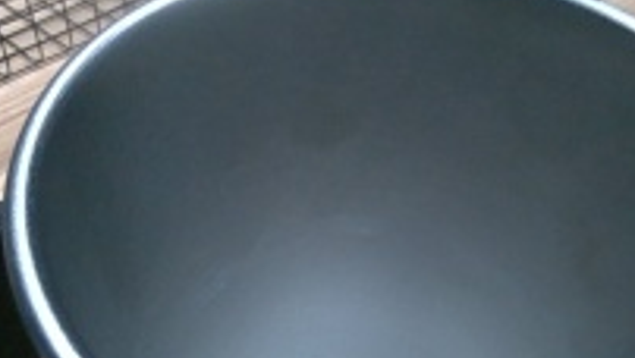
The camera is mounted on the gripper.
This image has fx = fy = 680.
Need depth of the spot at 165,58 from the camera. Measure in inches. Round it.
3
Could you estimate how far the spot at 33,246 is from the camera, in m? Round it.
0.06
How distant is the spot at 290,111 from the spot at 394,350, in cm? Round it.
6
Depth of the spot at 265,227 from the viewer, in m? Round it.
0.13
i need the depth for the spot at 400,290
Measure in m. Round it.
0.14
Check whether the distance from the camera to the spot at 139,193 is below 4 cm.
No.
